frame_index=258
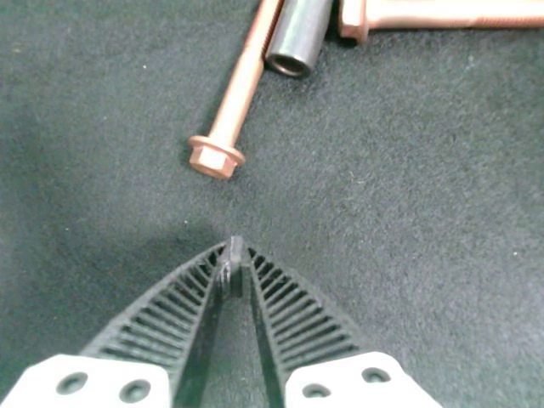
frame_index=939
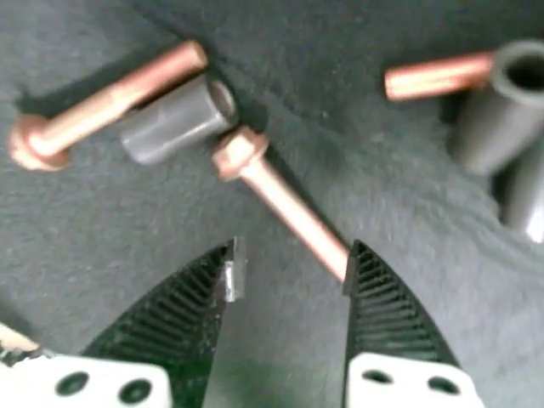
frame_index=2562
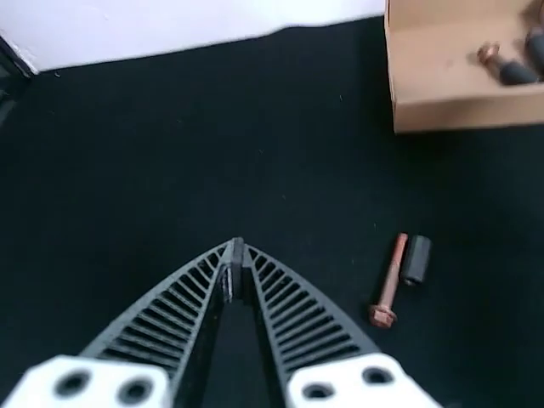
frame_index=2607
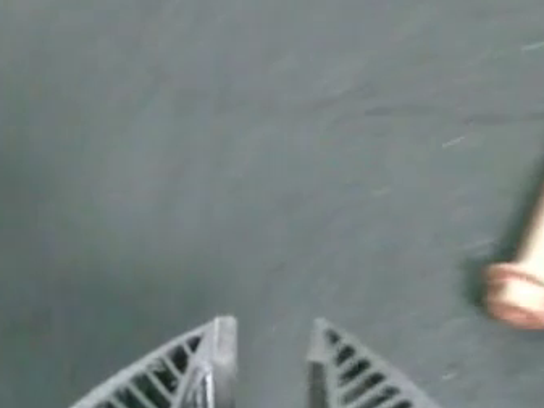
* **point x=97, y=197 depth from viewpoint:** 22.2 centimetres
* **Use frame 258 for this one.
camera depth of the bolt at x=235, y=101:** 13.6 centimetres
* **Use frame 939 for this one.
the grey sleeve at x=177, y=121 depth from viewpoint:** 11.9 centimetres
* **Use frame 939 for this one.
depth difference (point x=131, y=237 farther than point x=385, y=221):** 2.9 centimetres
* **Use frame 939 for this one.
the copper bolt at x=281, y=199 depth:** 13.1 centimetres
